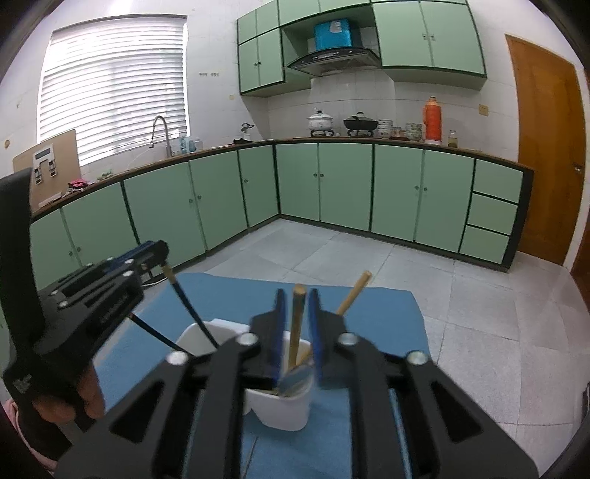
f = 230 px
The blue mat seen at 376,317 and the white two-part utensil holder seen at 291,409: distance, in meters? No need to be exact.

0.26 m

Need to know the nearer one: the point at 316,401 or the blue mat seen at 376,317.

The point at 316,401

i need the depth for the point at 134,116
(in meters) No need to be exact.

1.27 m

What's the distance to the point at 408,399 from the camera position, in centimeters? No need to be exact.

5 cm

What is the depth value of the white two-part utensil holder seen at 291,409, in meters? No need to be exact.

0.17 m

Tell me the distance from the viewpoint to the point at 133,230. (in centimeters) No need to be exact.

112 cm

